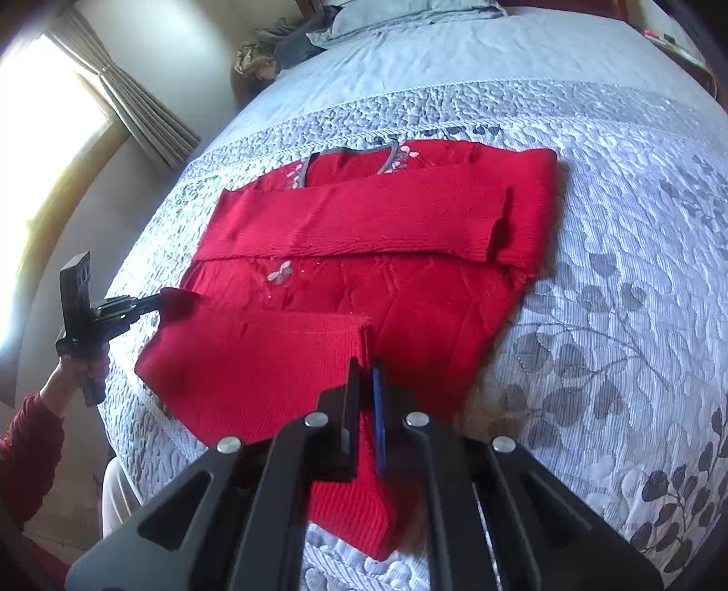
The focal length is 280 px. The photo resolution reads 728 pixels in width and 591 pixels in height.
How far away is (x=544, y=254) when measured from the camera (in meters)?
0.180

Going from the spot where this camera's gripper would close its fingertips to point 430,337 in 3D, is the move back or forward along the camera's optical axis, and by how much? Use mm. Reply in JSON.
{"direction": "forward", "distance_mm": 62}

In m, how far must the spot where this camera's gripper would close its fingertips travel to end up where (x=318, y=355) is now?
0.086

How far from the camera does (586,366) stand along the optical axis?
130mm

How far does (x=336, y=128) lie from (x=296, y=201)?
0.210 m

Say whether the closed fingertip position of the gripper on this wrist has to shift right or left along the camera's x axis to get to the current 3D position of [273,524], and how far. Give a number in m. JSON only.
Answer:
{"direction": "left", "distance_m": 0.020}

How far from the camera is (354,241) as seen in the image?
0.863 feet

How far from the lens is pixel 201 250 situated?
39.6cm

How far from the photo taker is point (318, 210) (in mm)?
318

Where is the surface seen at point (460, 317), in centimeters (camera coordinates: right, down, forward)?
(6.7, 1.3, 18.9)

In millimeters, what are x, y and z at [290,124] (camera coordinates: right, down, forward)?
(-173, -403, 540)

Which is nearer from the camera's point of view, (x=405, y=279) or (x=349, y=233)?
(x=405, y=279)

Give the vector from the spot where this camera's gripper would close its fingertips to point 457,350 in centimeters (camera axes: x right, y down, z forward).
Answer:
(6.1, -0.2, 4.8)

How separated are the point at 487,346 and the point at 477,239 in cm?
8.3

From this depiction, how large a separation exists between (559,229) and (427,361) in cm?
15.4

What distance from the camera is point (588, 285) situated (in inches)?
5.99

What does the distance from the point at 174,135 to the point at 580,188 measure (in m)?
1.521

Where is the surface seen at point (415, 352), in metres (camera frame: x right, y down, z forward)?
(0.035, 0.037, 0.190)

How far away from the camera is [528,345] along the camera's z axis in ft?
0.518

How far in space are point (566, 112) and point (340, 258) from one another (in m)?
0.360

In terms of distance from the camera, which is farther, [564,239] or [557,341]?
[564,239]

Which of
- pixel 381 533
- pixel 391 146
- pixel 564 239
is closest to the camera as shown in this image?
pixel 381 533

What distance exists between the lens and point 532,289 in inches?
6.93

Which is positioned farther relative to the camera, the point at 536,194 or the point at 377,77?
the point at 377,77

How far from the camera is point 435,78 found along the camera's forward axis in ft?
1.341

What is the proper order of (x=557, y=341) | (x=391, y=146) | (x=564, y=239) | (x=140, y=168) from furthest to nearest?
(x=140, y=168), (x=391, y=146), (x=564, y=239), (x=557, y=341)

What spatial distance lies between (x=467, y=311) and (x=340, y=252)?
0.445 ft
